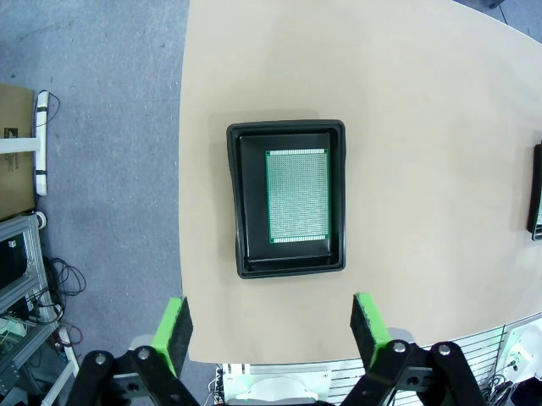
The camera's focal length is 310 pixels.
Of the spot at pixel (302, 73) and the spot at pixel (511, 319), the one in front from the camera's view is the spot at pixel (302, 73).
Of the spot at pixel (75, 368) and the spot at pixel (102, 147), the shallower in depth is the spot at pixel (102, 147).
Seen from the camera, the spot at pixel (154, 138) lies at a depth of 119.3 cm.
